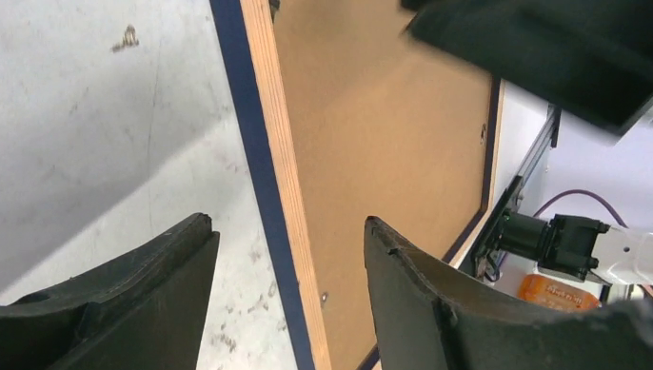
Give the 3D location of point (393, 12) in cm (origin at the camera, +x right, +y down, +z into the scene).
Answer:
(4.2, -10.9, 26.1)

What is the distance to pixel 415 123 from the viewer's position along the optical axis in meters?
0.32

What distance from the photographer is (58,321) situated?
0.05 metres

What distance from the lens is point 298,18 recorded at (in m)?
0.20

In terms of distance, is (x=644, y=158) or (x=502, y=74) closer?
(x=502, y=74)

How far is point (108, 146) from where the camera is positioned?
0.482ft

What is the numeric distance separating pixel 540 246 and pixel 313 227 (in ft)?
1.50

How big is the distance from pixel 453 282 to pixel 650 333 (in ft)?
0.18

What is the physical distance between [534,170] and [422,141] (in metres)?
0.51

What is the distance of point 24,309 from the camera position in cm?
5.8

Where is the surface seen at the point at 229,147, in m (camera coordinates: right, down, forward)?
(-0.046, -0.018, 0.194)

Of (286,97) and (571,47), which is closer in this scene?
(571,47)

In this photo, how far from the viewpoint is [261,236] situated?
0.23 m

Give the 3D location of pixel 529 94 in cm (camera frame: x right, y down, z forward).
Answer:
(7.3, -3.2, 15.1)

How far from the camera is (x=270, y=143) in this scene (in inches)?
7.49

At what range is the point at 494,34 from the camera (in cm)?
14.7

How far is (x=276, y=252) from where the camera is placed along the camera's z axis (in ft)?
0.76

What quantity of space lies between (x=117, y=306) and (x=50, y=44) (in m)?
0.10

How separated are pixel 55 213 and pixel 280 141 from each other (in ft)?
0.32

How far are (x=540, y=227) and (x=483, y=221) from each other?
13.0 cm

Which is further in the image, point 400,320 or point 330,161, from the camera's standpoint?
point 330,161

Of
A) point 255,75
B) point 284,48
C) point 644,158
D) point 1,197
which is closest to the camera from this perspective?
point 1,197

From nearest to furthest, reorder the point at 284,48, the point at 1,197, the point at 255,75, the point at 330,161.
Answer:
the point at 1,197 → the point at 255,75 → the point at 284,48 → the point at 330,161
